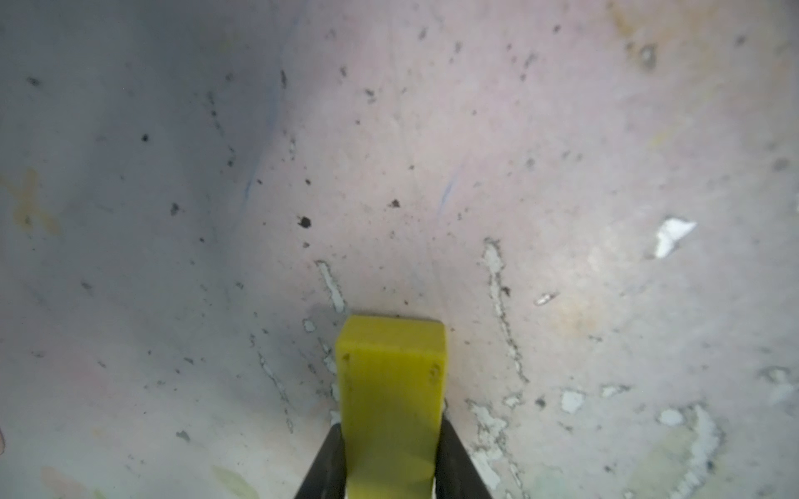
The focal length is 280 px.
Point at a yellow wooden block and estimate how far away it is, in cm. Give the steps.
Pixel: (389, 352)
Edges: (340, 407), (442, 407)
Size in pixels = 442 − 340 = 102 px
Real size ≈ 2.8 cm
Distance = focal length × real size / size in pixels = 280 × 2.8 / 102 = 7.7 cm
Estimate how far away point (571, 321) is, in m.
0.072
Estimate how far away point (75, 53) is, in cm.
6.9
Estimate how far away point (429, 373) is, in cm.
7.2
